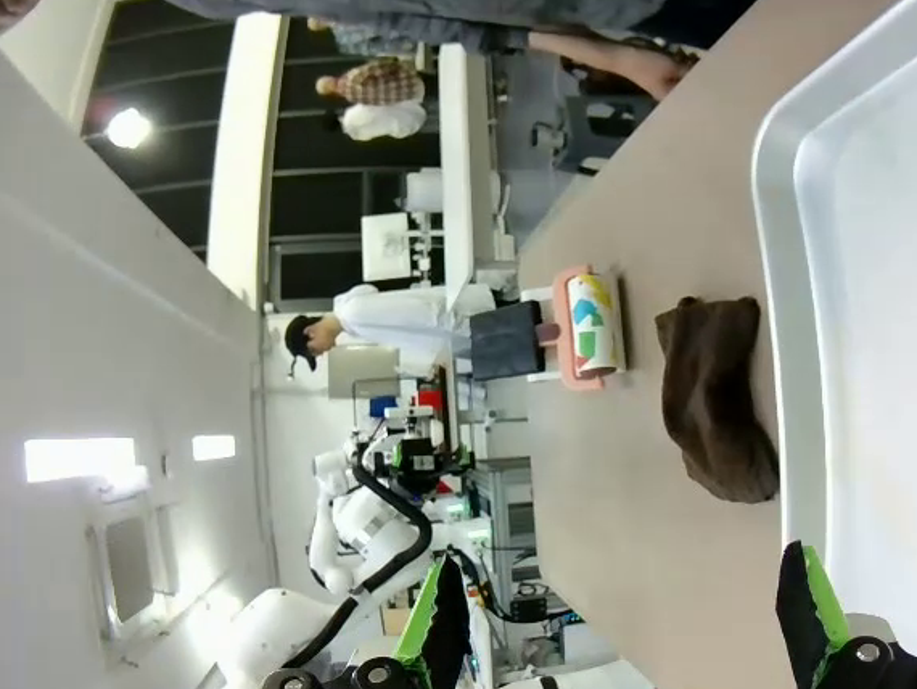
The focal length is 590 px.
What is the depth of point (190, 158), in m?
4.91
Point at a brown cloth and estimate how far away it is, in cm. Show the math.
Pixel: (708, 338)
Edge pixels: (704, 302), (727, 499)
Span in the image = √((727 − 704)² + (499 − 302)²) = 198 px
True span ≈ 14.9 cm
Distance = focal length × true span / span in the image = 590 × 14.9 / 198 = 44.4 cm
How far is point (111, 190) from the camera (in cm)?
243.7
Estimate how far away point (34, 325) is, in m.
1.81
